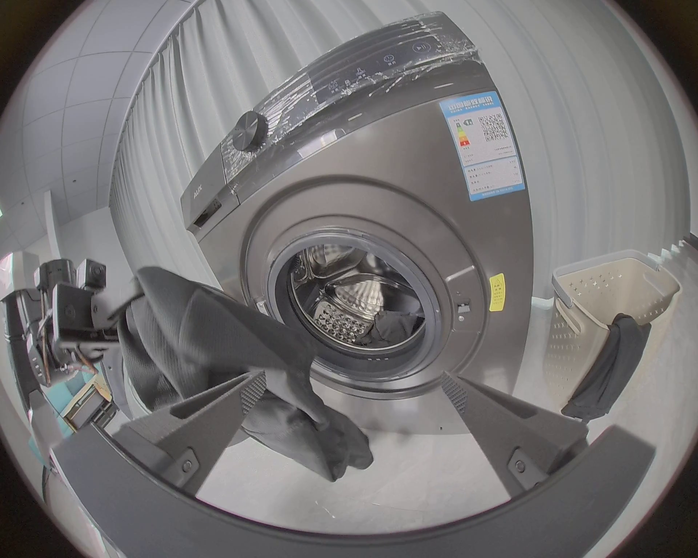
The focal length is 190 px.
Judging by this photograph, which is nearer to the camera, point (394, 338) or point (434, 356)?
point (434, 356)

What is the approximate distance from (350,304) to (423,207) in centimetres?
52.3

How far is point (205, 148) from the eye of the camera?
2.537ft

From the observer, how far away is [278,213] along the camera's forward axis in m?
0.269

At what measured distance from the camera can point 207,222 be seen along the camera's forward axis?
32.3 centimetres

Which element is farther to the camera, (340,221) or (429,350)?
(429,350)

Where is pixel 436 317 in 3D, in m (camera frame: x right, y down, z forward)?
(0.126, 0.056, 0.256)

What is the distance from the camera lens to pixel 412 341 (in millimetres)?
374

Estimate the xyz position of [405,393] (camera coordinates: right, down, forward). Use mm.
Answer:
(120, 245, 357)

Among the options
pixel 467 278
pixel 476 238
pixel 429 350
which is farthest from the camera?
pixel 429 350

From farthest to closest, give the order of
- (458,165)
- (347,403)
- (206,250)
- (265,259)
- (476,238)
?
(347,403) → (206,250) → (265,259) → (476,238) → (458,165)

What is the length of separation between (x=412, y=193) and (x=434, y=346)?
233mm

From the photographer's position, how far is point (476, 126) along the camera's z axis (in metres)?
0.134

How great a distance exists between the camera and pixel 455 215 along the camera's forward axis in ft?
0.612

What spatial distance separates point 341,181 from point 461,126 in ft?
0.481

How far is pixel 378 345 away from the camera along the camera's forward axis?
1.540 ft

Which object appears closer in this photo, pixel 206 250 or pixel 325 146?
pixel 325 146

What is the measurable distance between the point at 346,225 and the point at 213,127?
3.760 feet

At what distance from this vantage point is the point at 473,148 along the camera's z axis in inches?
5.75

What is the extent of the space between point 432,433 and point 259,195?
70.0 cm

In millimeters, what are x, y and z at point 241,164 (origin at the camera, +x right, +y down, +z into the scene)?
(-159, -169, 230)

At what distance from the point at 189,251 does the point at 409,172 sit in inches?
65.16

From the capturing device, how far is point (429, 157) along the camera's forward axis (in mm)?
167
